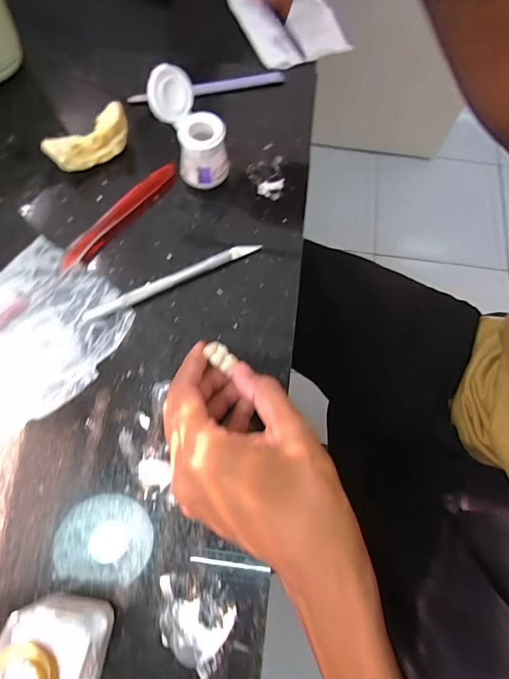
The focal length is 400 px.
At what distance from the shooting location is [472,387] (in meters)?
0.45

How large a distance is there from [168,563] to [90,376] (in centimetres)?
13.1

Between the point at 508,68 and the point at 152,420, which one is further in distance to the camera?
the point at 508,68

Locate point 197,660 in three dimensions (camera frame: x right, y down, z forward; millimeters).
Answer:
(-32, 180, 217)

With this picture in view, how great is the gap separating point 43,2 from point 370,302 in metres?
0.61

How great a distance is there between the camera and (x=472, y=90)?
0.34 metres

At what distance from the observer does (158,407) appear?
0.883ft

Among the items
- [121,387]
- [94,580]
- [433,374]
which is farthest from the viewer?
[433,374]

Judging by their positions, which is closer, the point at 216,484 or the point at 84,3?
the point at 216,484

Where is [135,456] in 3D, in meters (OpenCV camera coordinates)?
(-0.077, 0.076, 0.256)

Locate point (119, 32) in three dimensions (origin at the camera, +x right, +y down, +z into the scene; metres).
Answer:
(-0.194, -0.437, 0.594)

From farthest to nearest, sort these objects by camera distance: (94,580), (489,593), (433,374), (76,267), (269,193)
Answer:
1. (433,374)
2. (269,193)
3. (76,267)
4. (94,580)
5. (489,593)

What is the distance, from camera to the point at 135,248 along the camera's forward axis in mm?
313

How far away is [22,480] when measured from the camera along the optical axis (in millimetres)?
247

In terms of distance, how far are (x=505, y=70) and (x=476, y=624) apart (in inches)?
14.99

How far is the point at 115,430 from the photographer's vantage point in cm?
26.2

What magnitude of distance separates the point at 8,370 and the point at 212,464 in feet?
0.56

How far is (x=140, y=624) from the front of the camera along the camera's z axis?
0.729ft

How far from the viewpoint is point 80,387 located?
271 millimetres

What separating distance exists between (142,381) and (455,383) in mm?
409

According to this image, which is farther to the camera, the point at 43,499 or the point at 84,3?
the point at 84,3

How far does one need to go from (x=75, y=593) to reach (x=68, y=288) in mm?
202

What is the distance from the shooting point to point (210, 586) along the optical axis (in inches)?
9.07
